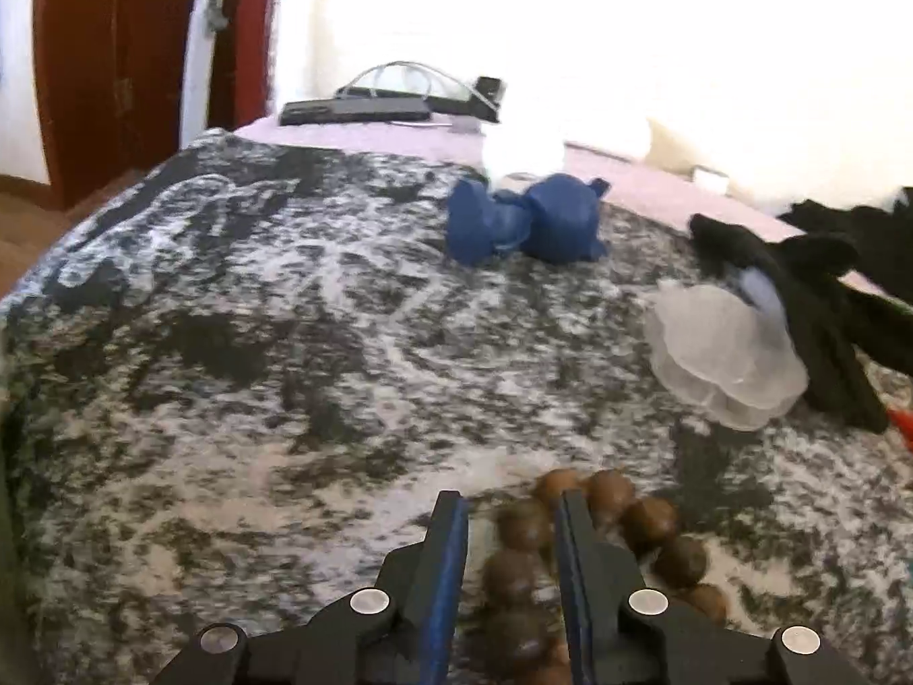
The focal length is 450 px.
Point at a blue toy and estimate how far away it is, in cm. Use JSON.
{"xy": [552, 221], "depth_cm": 26.2}
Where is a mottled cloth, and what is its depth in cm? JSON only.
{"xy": [256, 364], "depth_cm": 18.1}
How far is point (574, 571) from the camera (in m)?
0.080
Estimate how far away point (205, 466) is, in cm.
14.1
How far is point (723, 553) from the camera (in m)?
0.161
